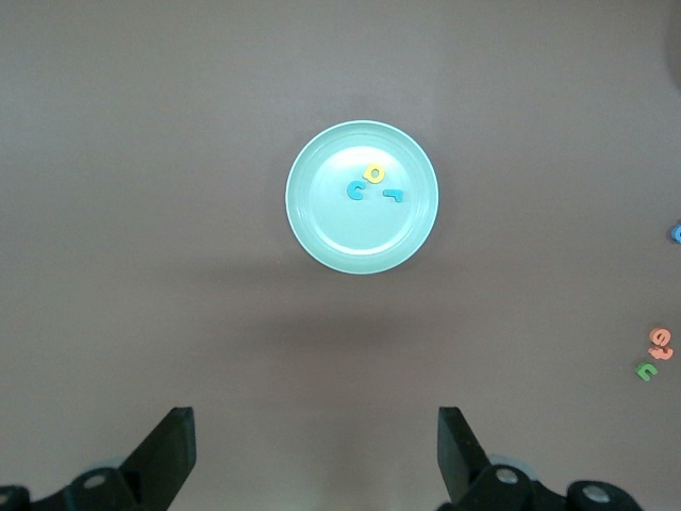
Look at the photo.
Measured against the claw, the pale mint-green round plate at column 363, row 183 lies right.
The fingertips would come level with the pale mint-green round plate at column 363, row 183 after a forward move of 39 centimeters.
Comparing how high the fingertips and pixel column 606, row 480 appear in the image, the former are higher.
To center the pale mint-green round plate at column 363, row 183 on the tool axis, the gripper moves 4 centimeters right and 13 centimeters up.
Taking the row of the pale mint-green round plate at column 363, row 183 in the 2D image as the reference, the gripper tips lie below it.
